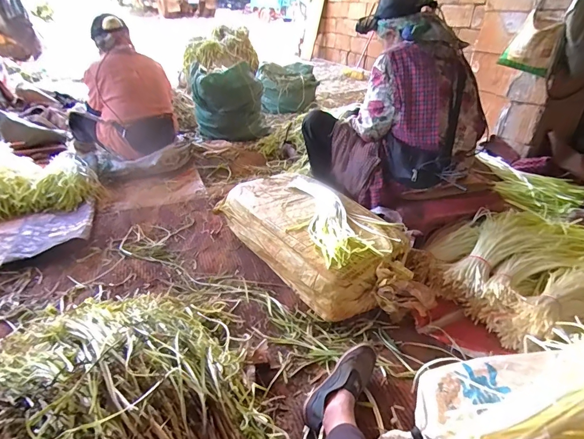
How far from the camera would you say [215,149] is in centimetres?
202.6

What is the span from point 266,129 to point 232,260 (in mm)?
1387

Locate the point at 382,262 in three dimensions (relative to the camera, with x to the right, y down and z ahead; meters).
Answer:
(0.260, 0.124, 1.039)

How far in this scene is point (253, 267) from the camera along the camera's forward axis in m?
1.268

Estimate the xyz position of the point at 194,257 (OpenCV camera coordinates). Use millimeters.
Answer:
(-363, 140, 1340)

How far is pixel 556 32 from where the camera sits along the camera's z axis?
156.2 centimetres

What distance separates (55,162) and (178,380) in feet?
6.150

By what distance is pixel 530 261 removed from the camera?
42.87 inches

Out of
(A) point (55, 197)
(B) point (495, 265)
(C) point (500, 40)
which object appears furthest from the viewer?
(C) point (500, 40)

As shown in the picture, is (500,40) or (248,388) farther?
(500,40)

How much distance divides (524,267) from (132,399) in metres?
1.087

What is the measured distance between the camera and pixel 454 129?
47.57 inches

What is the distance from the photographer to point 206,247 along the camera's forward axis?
54.52 inches

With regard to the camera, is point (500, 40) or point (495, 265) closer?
point (495, 265)

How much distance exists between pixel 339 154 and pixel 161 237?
0.782 metres

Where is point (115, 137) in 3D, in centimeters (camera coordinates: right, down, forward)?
(-91.9, -43.0, 188.5)

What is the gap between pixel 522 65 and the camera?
1.717 metres

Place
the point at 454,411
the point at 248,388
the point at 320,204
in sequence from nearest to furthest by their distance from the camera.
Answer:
1. the point at 454,411
2. the point at 248,388
3. the point at 320,204

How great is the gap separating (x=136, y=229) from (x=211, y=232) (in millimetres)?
309

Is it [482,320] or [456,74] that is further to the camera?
[456,74]

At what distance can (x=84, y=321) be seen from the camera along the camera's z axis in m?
0.764

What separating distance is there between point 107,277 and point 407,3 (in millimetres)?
1374

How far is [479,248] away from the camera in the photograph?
114.1 centimetres
